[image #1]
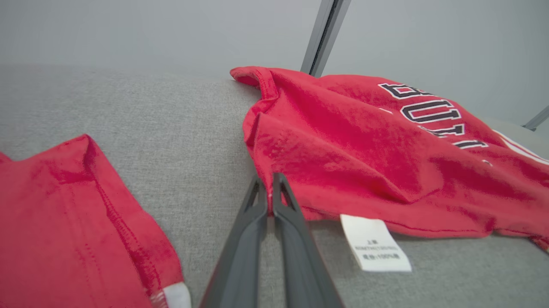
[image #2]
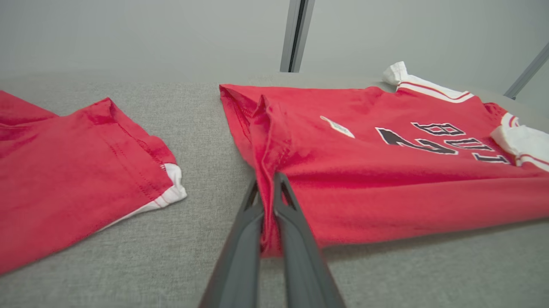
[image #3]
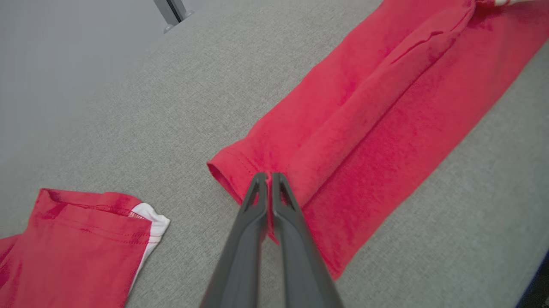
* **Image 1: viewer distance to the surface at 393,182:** 168 mm
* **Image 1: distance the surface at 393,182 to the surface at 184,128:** 180 mm
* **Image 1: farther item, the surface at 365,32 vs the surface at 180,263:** the surface at 365,32
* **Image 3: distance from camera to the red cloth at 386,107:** 158 mm
